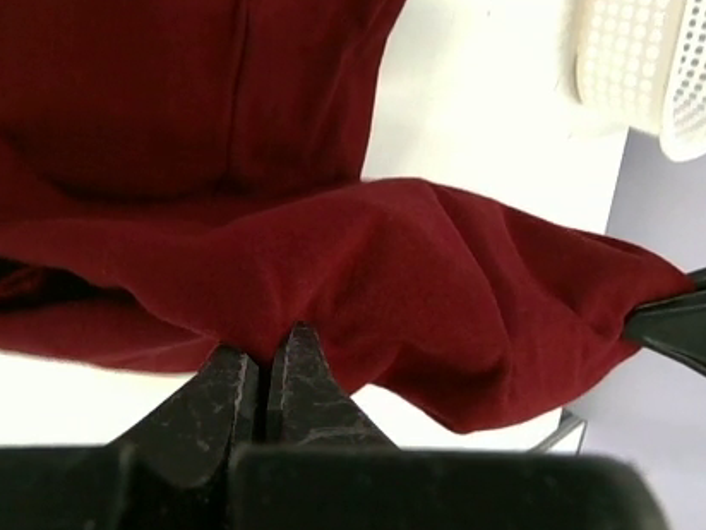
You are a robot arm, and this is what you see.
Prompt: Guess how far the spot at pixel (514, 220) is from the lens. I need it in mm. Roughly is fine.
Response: 257mm

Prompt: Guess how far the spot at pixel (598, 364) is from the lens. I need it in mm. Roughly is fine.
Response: 262mm

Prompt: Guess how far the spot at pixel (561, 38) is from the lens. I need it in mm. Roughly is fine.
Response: 525mm

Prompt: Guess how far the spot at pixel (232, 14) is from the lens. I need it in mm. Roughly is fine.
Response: 292mm

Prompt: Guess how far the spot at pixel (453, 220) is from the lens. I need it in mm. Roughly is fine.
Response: 210mm

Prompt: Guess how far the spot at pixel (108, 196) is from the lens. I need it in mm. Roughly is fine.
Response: 273mm

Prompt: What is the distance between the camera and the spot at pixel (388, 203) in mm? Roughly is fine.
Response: 176mm

